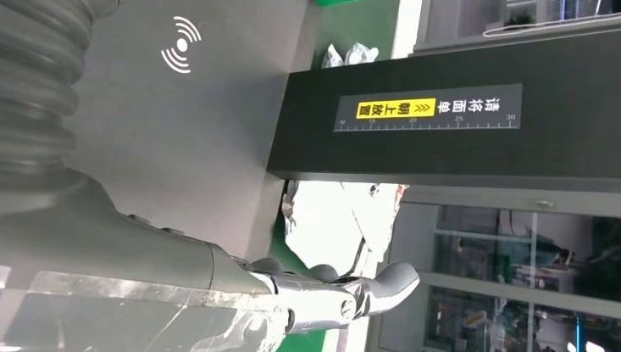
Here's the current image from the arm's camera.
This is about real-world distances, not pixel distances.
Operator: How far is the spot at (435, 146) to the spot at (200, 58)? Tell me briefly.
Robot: Close to 26.6 cm.
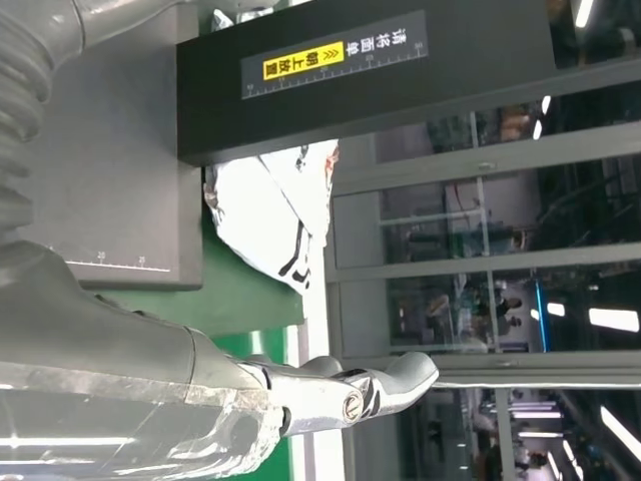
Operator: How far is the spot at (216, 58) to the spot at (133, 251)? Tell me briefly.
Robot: Close to 24.2 cm.
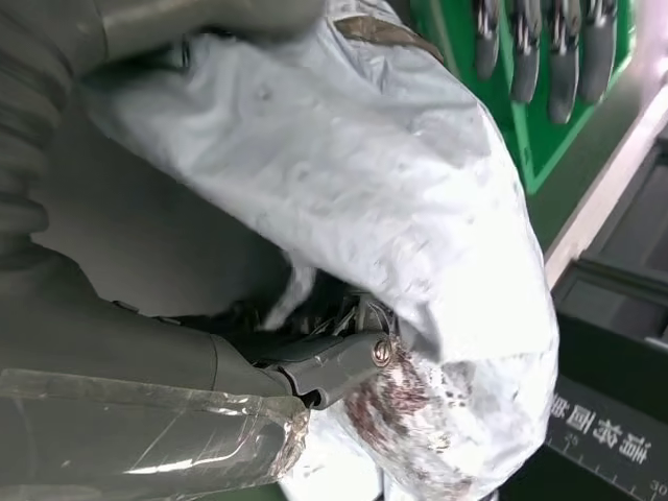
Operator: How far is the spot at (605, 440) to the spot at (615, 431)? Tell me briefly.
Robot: Close to 0.9 cm.
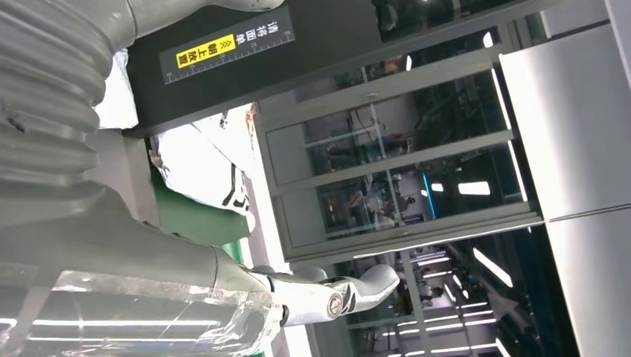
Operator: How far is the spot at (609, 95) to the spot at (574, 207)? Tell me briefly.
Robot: Close to 72.8 cm.
